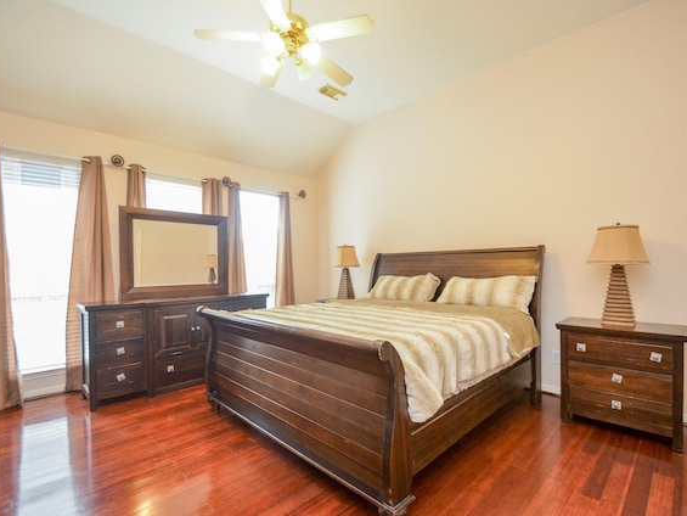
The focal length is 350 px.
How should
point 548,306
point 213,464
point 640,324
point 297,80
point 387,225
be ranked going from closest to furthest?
point 213,464 → point 640,324 → point 548,306 → point 297,80 → point 387,225

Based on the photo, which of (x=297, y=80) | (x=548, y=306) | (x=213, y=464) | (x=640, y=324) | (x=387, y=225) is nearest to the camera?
(x=213, y=464)

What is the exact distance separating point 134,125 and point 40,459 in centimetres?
305

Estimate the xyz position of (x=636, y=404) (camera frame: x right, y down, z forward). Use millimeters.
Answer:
(1974, 985, 2249)

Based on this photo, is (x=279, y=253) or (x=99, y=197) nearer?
(x=99, y=197)

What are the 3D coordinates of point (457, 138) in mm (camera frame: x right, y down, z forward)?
(1290, -1346, 3837)

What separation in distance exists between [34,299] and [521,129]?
16.0ft

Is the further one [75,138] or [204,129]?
[204,129]

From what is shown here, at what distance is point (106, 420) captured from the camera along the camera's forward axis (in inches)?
111

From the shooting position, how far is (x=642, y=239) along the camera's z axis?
2.64 metres

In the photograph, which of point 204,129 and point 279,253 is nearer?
point 204,129

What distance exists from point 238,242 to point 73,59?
233 cm

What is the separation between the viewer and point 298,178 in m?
5.46

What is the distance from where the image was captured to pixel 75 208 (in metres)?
3.50

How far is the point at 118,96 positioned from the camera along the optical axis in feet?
11.3

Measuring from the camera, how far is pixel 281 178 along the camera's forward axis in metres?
5.23

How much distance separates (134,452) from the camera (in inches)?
91.2

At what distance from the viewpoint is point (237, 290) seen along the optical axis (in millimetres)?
4578

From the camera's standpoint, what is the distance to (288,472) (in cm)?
203

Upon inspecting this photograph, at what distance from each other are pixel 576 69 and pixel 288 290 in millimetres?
4161

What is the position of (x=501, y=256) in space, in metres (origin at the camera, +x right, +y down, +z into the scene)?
(1.57, -0.02, 3.38)

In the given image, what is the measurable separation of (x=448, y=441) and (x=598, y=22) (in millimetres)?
3523

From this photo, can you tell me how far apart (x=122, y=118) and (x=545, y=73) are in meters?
4.17
